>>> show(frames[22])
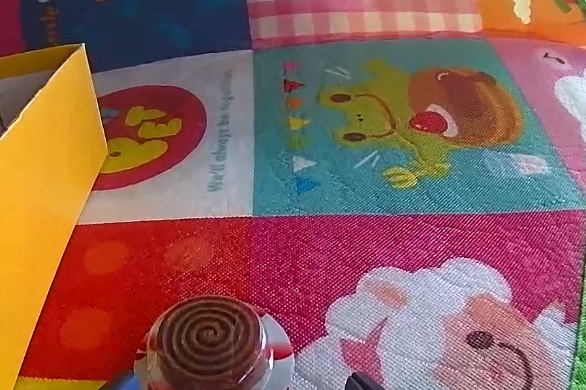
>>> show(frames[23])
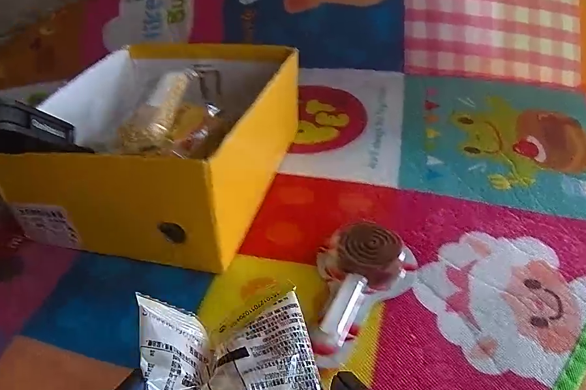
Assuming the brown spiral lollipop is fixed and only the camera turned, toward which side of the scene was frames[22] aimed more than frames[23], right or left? right
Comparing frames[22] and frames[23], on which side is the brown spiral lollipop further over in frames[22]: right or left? left
